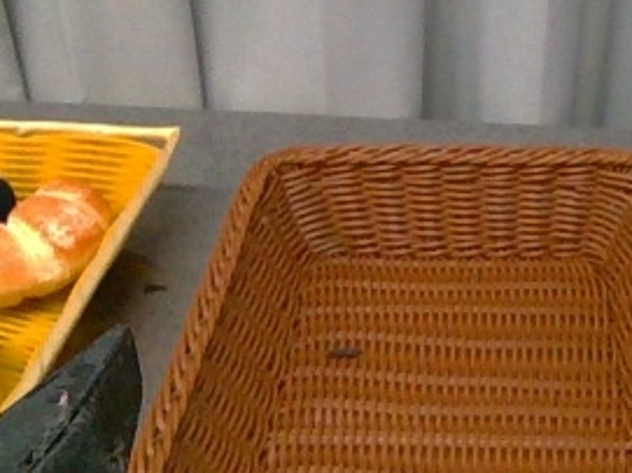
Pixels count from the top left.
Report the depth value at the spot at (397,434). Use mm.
445 mm
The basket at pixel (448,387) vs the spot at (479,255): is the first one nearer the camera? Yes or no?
yes
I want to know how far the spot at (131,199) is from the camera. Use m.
0.531 m
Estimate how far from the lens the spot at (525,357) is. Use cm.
47.8 cm
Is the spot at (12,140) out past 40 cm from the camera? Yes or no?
yes
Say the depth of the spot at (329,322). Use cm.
51.0 cm
